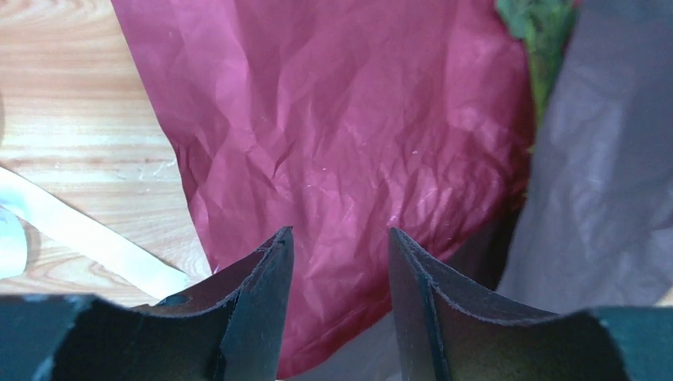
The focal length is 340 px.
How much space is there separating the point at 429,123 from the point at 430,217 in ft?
0.27

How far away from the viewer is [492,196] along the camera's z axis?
0.980ft

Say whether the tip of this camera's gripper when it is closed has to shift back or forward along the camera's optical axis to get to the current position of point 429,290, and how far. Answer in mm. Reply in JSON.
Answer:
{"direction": "back", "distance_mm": 66}

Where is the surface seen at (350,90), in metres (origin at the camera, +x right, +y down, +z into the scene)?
(0.006, -0.085, 0.282)

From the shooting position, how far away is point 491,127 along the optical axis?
0.30 metres

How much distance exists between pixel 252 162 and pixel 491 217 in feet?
0.68

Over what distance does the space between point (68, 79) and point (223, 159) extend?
0.13m

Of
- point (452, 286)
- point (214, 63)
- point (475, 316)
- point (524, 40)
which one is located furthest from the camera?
point (524, 40)

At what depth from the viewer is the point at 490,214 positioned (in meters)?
0.30

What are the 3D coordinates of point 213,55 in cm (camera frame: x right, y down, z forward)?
(-9.2, -9.9, 24.3)

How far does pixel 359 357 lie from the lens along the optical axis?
265mm

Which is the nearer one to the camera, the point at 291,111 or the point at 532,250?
the point at 532,250

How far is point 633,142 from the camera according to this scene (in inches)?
9.55

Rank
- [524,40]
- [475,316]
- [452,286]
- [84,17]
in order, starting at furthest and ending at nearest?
1. [524,40]
2. [84,17]
3. [452,286]
4. [475,316]

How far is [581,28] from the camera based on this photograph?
236 millimetres

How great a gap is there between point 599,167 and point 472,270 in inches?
4.59

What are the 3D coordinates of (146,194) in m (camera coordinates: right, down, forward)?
(-0.153, 0.001, 0.266)

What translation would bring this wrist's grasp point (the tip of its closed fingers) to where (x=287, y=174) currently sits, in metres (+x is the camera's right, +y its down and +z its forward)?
(-0.043, -0.033, 0.129)

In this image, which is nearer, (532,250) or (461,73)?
(532,250)

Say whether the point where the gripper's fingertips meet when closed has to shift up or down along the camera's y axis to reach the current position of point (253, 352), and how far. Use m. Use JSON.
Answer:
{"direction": "down", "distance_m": 0.020}

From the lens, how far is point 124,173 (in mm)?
265

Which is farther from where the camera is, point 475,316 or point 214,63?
point 214,63

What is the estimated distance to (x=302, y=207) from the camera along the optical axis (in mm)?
280

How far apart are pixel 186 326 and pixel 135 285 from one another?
0.865 ft

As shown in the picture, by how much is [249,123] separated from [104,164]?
0.12 metres

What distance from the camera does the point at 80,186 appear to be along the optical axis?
0.26m

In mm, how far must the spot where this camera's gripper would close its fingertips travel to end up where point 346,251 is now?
136
